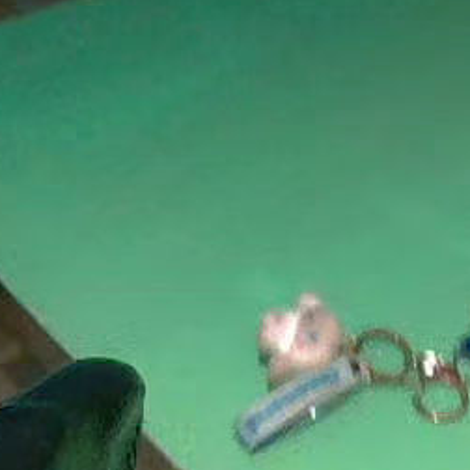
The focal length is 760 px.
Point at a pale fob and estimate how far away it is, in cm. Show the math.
Location: (301, 338)
Edge pixels: (261, 351), (339, 321)
Apparent size = √((339 − 261)² + (351 − 321)²) = 84 px
Actual size ≈ 3.6 cm
Distance = focal length × actual size / apparent size = 760 × 3.6 / 84 = 32.6 cm
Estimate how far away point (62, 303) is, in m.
0.361
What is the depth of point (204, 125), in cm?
46.9
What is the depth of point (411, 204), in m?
0.413
